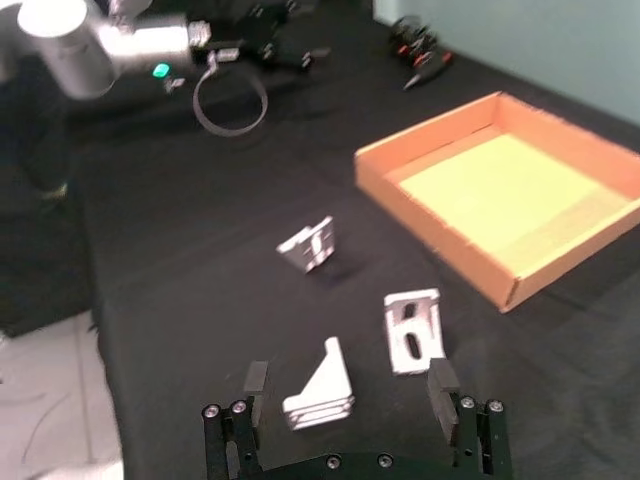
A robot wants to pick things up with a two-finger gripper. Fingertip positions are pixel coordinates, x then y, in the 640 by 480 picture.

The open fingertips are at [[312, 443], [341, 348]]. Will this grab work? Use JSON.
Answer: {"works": true}

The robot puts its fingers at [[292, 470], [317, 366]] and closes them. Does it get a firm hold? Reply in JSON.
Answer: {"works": false, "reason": "finger_hits_object"}

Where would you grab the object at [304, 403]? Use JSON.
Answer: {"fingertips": [[307, 346], [337, 450]]}

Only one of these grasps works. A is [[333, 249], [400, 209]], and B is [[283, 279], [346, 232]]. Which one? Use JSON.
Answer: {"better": "B", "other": "finger_hits_object"}

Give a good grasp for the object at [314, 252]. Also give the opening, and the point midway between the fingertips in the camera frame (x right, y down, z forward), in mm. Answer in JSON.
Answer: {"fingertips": [[279, 278], [344, 228]], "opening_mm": 78, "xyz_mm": [-5, 10, 342]}

